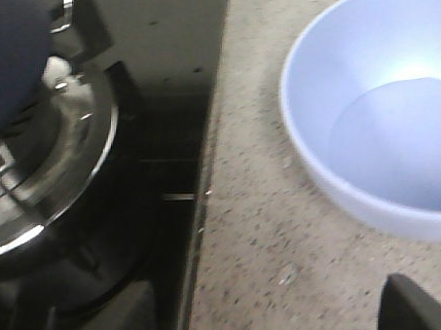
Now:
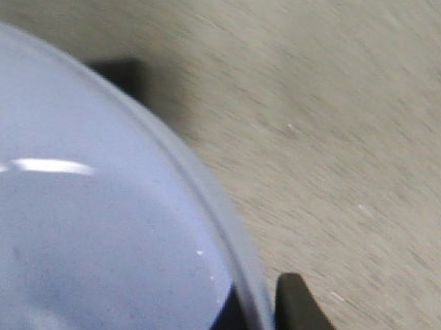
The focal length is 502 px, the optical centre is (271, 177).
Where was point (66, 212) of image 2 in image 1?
out of view
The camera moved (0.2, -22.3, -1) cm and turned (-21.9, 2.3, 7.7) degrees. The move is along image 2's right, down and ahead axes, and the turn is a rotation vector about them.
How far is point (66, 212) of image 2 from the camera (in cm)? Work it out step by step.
Match in image 1: out of view, so can't triangulate
Estimated depth ~ 16.1 cm
